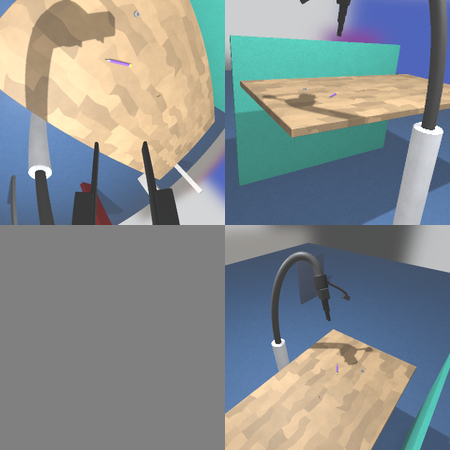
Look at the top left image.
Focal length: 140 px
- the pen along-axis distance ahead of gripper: 295 millimetres
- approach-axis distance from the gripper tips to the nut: 328 millimetres
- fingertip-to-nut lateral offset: right by 57 millimetres
